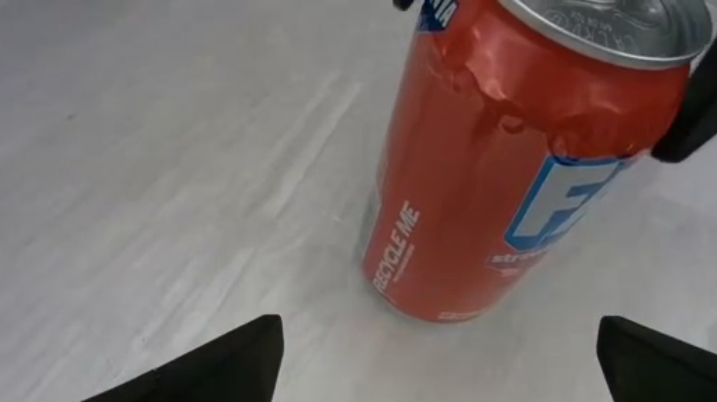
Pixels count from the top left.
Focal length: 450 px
> hand lined up w/ the pull-tab lid to within 3.4 centimetres? (Y/N)
N.
> hand lined up w/ the can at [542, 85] to within 2 centimetres? (Y/N)
N.
